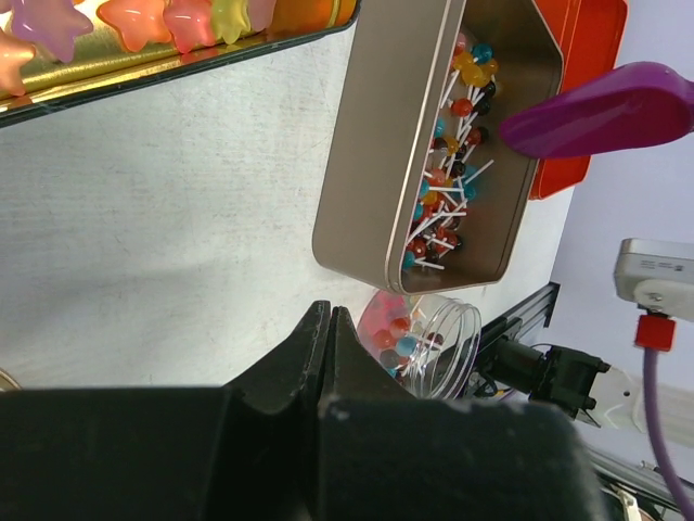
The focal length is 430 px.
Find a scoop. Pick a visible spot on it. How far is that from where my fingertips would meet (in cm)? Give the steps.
Where the fingertips would meet: pixel (330, 314), depth ≈ 14.9 cm
Scoop: pixel (640, 105), depth ≈ 26.4 cm
Ahead = object depth − fingertip depth = 26.4 − 14.9 = 11.5 cm
Right of the fingertips ≈ 19.0 cm
Down from the fingertips ≈ -11.7 cm
Distance = √(ahead² + right² + down²) = √(11.5² + 19.0² + (-11.7)²) = 25.1 cm
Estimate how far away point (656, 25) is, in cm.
66.0
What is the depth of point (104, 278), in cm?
16.4
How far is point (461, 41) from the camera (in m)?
0.30
